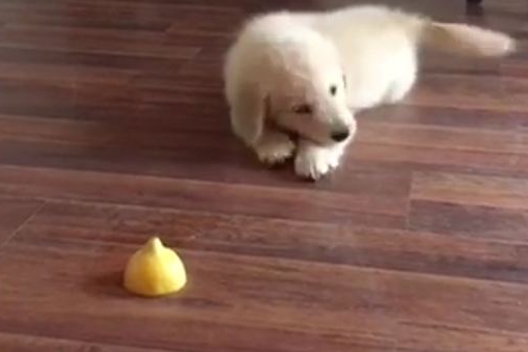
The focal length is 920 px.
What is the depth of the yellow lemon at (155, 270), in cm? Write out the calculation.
Edges: (123, 274), (186, 274)
Actual size ≈ 7.4 cm
Size in the image = 186 - 123 = 63 px
Distance = focal length · actual size / size in the image = 920 · 7.4 / 63 = 108.1 cm
